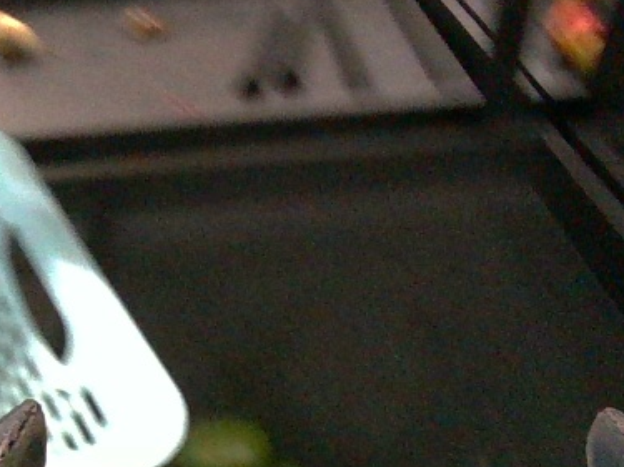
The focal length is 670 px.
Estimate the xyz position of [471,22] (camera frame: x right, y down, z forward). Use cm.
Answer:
(26.5, -35.2, 115.5)

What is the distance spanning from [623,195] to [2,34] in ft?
3.631

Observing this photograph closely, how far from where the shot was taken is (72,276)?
1.085 ft

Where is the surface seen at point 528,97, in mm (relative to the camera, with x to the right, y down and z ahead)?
(281, -177, 901)

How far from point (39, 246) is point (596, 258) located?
0.591 metres

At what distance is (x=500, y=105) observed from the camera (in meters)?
0.879

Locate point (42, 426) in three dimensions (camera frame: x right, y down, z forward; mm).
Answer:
(-41, 29, 95)

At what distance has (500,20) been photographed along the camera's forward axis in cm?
82.2

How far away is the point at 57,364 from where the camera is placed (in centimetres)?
34.9

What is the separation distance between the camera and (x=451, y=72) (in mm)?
1104

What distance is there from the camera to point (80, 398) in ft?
1.047

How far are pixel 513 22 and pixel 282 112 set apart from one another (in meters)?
0.308

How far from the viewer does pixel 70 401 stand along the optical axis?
1.057 feet

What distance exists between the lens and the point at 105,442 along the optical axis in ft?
0.872

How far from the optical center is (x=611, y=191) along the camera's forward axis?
77.8cm

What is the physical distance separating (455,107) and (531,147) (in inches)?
4.73
